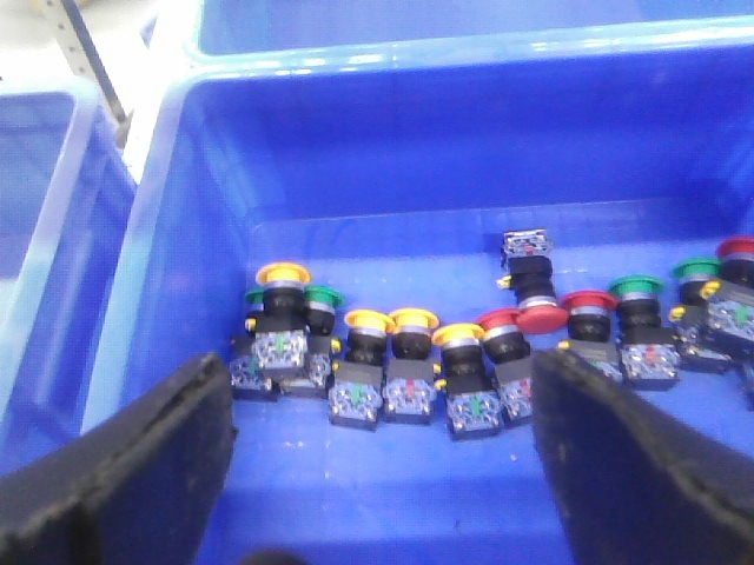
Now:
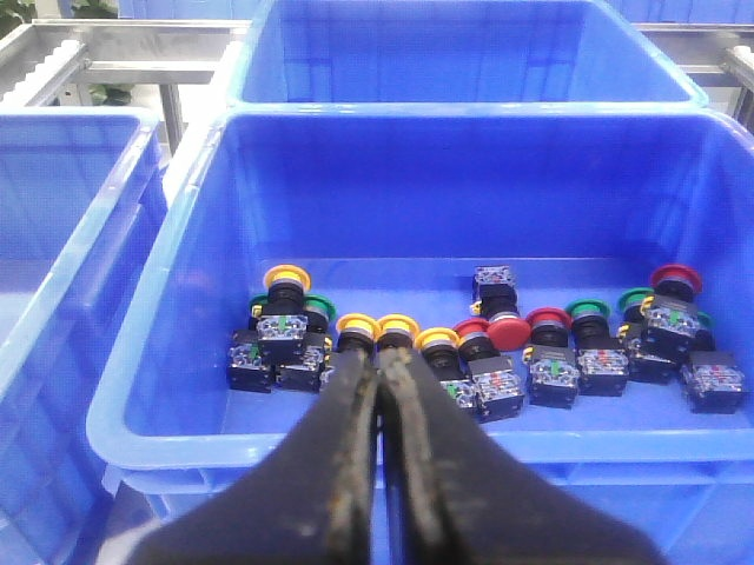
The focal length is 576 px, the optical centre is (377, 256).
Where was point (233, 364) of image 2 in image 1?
[232, 381]
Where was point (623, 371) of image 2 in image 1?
[674, 372]
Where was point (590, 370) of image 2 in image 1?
[635, 372]
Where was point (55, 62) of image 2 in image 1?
out of view
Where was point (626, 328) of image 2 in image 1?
[681, 312]
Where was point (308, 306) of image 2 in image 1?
[310, 302]
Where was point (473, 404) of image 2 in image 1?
[499, 421]
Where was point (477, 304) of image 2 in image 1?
[506, 279]
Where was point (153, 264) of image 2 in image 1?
[105, 358]
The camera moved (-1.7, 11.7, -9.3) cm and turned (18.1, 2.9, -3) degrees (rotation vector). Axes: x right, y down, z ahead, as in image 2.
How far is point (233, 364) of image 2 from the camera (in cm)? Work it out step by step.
Same point in image 1: (232, 381)
Lens distortion: small
With the camera's turn undone = (232, 381) rotated by (-18.1, -2.9, 3) degrees = (166, 587)
Parallax in y = 587 − 364 = 223 px
Pixels from centre = 587 − 256 = 331 px
Depth = (focal length × move down − pixels from centre × move ahead) / parallax = (576 × 11.7 − 331 × (-9.3)) / 223 = (6739.2 − (-3078.3)) / 223 = 9817.5 / 223 = 44.0 cm
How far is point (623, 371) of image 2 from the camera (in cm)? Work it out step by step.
Same point in image 1: (674, 372)
Lens distortion: small
With the camera's turn undone = (674, 372) rotated by (-18.1, -2.9, 3) degrees = (661, 593)
Parallax in y = 593 − 371 = 222 px
Pixels from centre = 593 − 256 = 337 px
Depth = (focal length × move down − pixels from centre × move ahead) / parallax = (576 × 11.7 − 337 × (-9.3)) / 222 = (6739.2 − (-3134.1)) / 222 = 9873.3 / 222 = 44.5 cm
